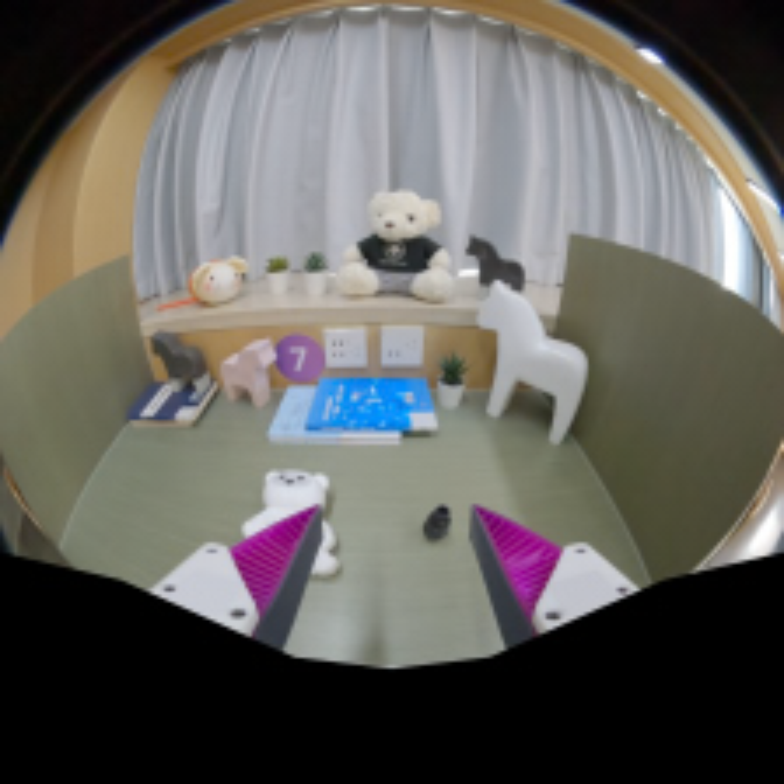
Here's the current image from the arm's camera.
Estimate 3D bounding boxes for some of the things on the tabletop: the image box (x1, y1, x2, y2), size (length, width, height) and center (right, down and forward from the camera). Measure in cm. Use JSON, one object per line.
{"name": "small black object", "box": [424, 504, 452, 539], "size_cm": [2.6, 2.0, 6.0], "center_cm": [5.5, 17.5, 35.8]}

